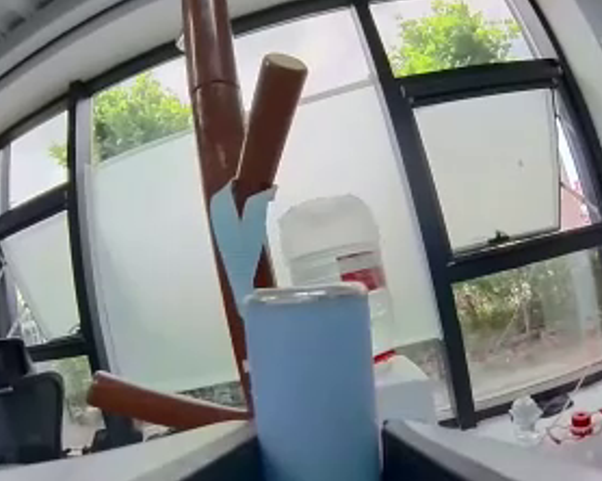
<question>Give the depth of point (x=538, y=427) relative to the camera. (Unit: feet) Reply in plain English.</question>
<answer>That's 3.1 feet.</answer>
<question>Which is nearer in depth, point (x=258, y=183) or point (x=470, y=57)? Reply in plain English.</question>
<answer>It's point (x=258, y=183).</answer>
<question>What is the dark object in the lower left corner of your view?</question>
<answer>It looks like a black office chair.</answer>
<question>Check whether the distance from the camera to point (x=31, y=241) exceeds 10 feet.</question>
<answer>Nope.</answer>
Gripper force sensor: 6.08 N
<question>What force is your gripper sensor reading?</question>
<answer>My gripper force sensor reads 6.08 N.</answer>
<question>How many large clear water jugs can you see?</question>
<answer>Just one</answer>
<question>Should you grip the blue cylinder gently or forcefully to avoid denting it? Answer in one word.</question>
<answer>Gently</answer>
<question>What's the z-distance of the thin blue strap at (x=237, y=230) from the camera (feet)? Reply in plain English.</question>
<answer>Approximately 0.5 feet.</answer>
